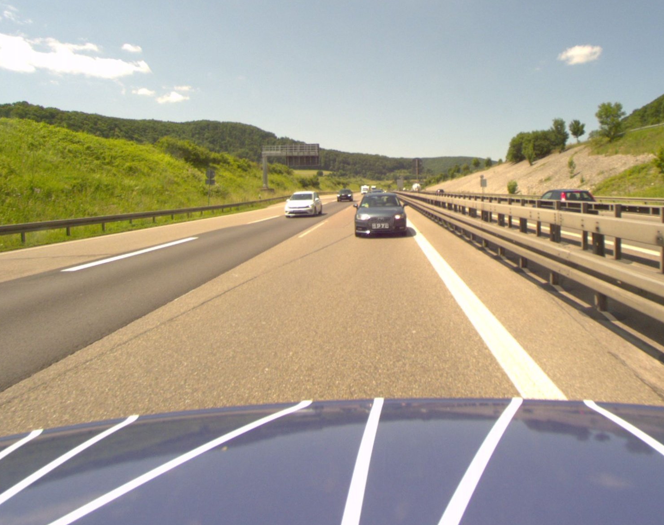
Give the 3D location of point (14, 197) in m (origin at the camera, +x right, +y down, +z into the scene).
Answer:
(-13.75, -3.04, 19.50)

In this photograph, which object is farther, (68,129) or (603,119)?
(603,119)

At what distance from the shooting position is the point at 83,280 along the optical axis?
918 centimetres

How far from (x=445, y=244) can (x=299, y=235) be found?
241 inches

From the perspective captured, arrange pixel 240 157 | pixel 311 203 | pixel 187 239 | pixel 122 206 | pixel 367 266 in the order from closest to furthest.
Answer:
pixel 367 266 < pixel 187 239 < pixel 311 203 < pixel 122 206 < pixel 240 157

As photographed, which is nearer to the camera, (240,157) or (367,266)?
(367,266)

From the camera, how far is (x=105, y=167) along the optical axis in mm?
30917

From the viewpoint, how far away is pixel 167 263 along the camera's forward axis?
10.8m

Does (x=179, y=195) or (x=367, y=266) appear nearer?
(x=367, y=266)

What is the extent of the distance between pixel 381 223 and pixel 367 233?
35.6 inches

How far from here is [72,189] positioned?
24.3m

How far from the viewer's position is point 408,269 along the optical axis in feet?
27.1

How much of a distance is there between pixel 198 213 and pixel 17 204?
10.8 metres

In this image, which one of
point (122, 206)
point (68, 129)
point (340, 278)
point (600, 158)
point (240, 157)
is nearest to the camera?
point (340, 278)

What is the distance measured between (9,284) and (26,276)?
2.48 feet

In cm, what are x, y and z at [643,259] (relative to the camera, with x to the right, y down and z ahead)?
(270, -1, 329)

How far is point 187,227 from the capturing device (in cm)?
2159

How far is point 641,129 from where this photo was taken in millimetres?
50597

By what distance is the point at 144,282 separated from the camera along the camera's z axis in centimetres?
850

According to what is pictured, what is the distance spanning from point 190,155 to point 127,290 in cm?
4798

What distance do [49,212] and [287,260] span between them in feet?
50.8

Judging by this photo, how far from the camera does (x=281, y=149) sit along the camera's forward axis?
64.7 metres

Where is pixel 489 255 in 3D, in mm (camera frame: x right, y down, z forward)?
(3728, -166, 9313)
